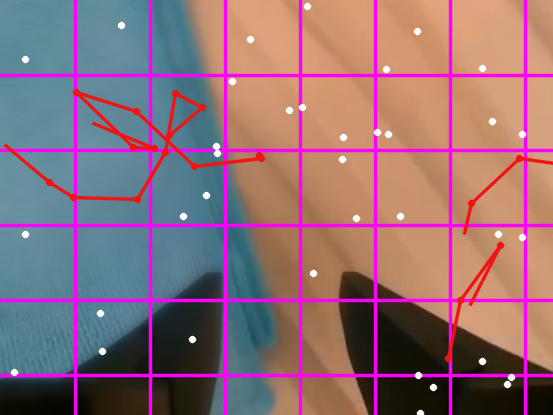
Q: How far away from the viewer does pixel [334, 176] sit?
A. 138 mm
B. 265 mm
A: A
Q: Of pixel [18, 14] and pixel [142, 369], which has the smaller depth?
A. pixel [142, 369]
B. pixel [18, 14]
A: A
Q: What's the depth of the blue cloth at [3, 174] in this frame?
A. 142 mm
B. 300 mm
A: A
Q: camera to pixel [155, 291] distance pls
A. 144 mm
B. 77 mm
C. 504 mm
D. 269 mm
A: A
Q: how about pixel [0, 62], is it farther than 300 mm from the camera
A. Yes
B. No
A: B
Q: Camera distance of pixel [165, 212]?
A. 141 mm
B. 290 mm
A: A
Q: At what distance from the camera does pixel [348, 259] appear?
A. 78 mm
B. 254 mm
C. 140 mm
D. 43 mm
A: C
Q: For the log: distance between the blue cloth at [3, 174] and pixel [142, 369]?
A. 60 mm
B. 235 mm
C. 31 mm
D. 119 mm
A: D
